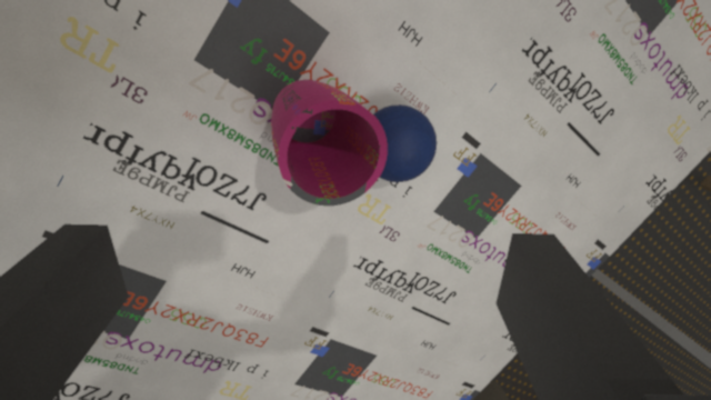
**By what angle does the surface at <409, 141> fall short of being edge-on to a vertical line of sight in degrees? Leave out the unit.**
67

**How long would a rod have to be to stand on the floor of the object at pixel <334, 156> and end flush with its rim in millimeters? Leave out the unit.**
64

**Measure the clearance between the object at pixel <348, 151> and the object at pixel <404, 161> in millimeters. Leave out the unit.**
6

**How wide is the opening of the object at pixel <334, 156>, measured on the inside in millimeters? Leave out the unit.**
40

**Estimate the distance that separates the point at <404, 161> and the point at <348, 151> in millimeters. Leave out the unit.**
29

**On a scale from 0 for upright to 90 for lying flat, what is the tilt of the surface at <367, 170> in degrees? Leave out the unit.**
1

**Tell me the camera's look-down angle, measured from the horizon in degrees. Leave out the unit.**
59

